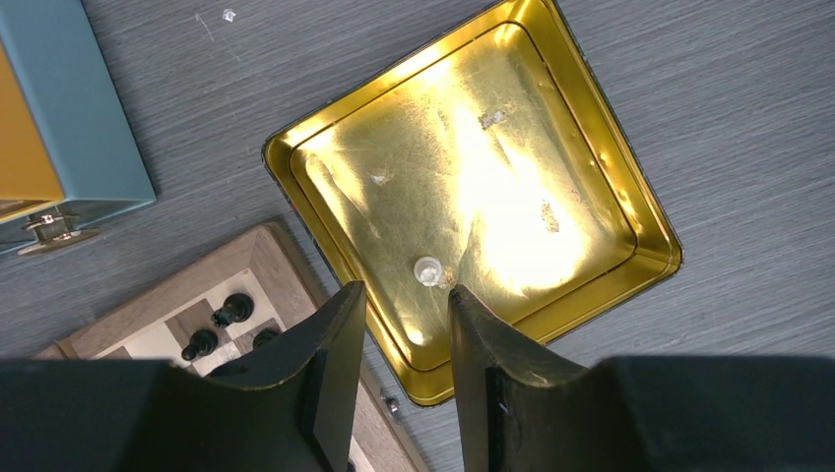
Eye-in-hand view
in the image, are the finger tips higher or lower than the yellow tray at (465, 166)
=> lower
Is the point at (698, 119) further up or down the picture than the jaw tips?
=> up
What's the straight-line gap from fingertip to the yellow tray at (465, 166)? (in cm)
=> 14.1
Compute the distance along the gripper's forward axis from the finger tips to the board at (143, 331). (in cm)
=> 4.1
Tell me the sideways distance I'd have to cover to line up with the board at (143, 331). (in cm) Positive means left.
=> 16.0
